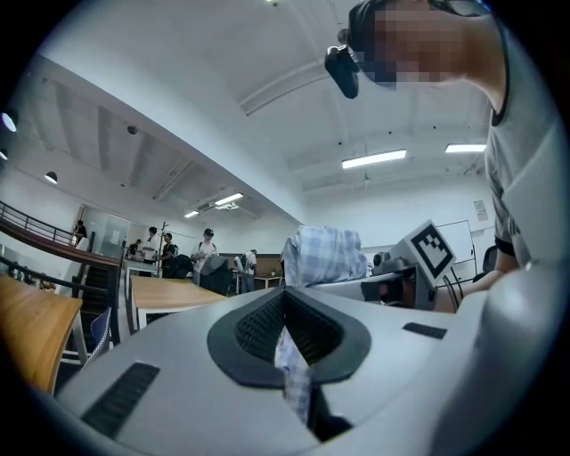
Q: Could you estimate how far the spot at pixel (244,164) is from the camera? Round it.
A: 164 centimeters
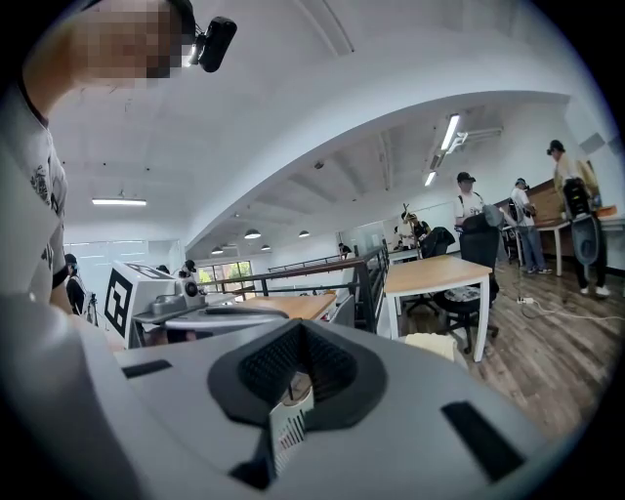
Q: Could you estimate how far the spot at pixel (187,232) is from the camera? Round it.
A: 323 centimeters
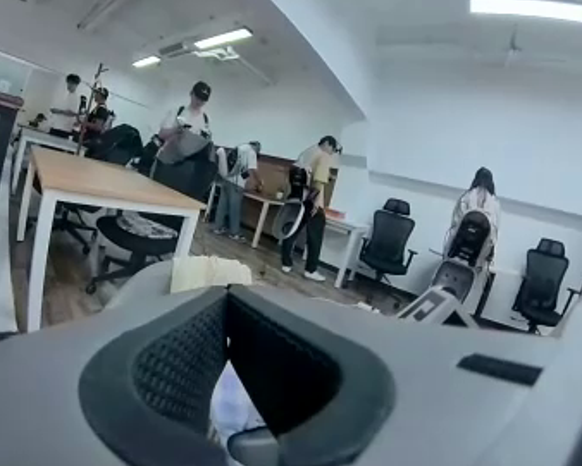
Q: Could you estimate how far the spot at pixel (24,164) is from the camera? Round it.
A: 254 centimeters
